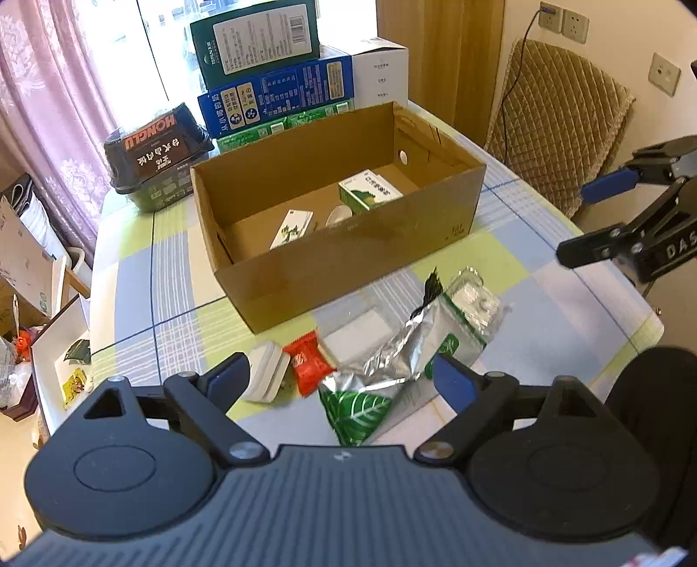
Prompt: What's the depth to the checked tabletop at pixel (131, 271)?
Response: It's roughly 18.4 in from the lens.

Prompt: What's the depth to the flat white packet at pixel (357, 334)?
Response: It's roughly 14.9 in from the lens.

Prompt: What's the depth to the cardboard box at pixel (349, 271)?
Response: It's roughly 14.9 in from the lens.

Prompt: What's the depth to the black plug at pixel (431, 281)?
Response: It's roughly 15.7 in from the lens.

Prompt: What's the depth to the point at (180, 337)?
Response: It's roughly 15.4 in from the lens.

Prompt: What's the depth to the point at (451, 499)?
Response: It's roughly 1.8 in from the lens.

